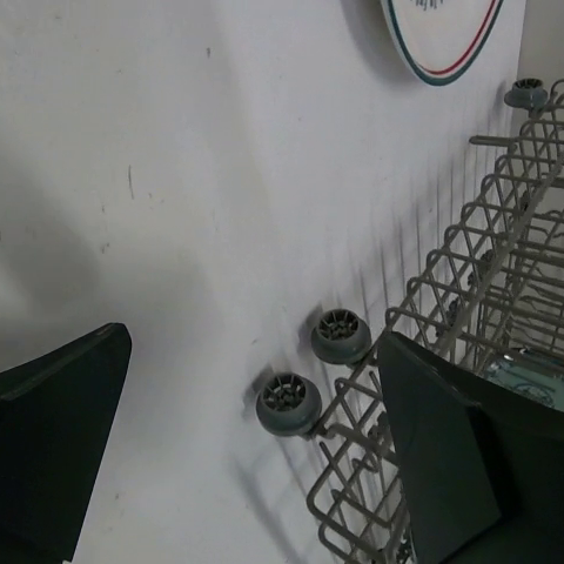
Which side of the fingers is the large plate at pixel (x=440, y=35) on, and how far over, in centimetres? Reply in plain English.

Best guess: 11.2 cm to the right.

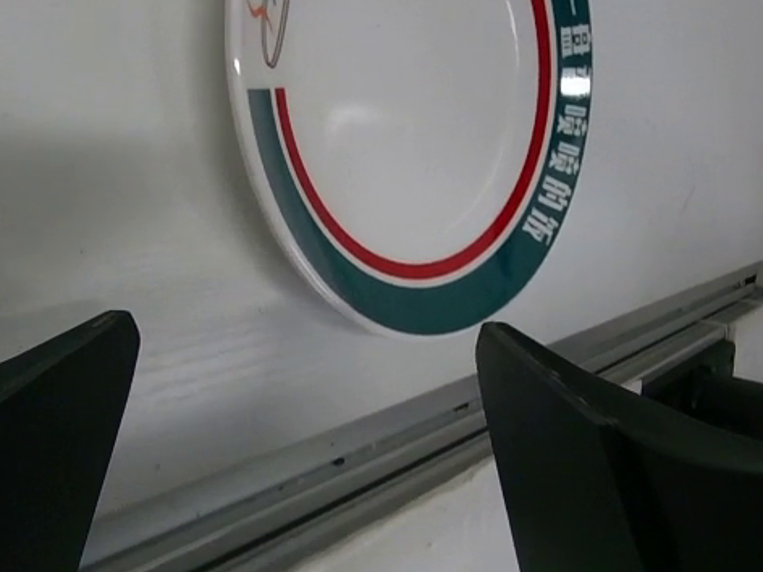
Which side of the fingers is the white plate at pixel (x=409, y=12) on, and how far over, in centimetres? Reply in plain English.

Best guess: 3.4 cm to the right.

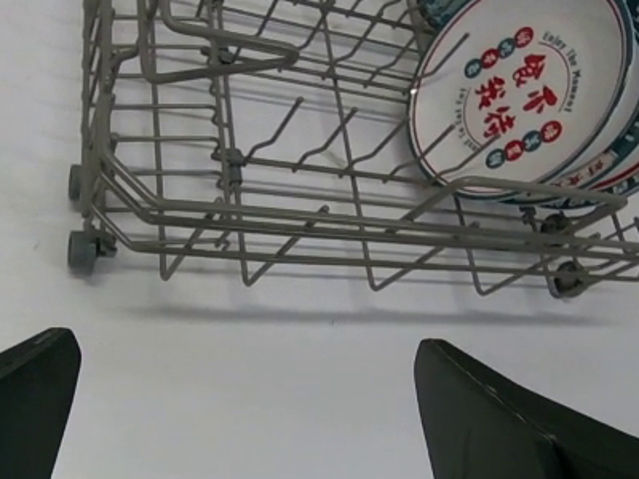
Which side of the fingers is the dish rack at pixel (x=198, y=66) on, and how far over, in centimetres? Reply in plain English.

Best guess: 5.7 cm to the left.

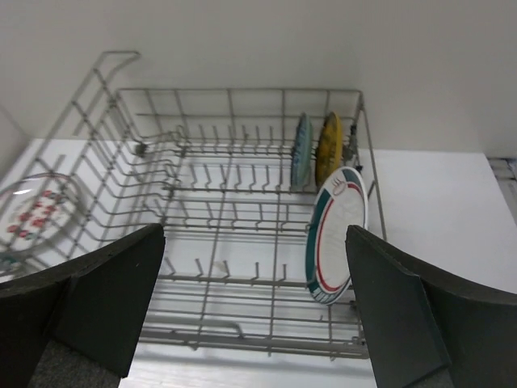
Which side of the fingers is the large plate at pixel (x=342, y=201) on, and how far over, in centimetres? Reply in plain English.

Best guess: 12.2 cm to the right.

